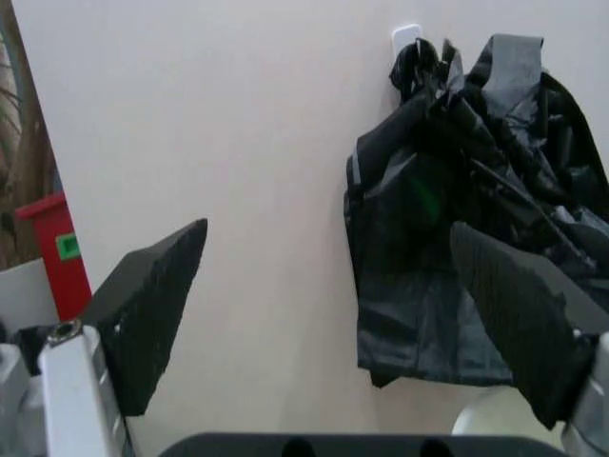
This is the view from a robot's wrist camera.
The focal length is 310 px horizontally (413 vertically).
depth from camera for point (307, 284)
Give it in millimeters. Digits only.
556
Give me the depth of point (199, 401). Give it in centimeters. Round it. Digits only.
56
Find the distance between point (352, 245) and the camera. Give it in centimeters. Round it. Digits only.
51
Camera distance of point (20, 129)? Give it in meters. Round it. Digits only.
0.80
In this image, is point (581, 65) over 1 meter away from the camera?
nope
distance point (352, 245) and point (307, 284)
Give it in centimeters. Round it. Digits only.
10
